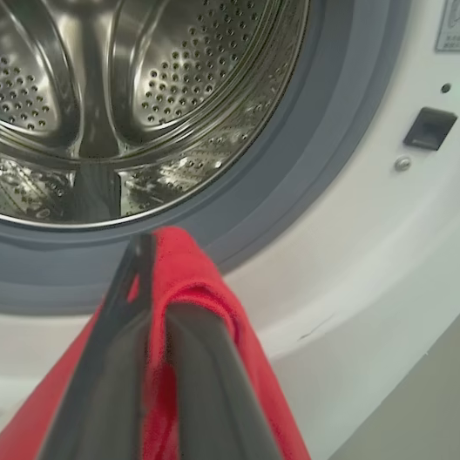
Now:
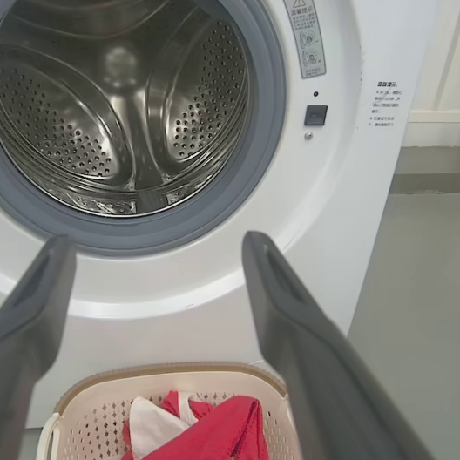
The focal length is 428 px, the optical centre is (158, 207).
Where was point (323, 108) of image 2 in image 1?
[448, 119]
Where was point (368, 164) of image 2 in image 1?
out of view
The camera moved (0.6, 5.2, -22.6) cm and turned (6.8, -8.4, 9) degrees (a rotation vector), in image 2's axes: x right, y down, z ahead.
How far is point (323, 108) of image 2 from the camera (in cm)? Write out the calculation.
Match in image 1: (448, 119)
Lens distortion: too large to triangulate
Estimated depth: about 42.1 cm
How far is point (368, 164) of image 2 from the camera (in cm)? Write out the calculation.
Match in image 1: out of view, so can't triangulate
Estimated depth: about 43.0 cm
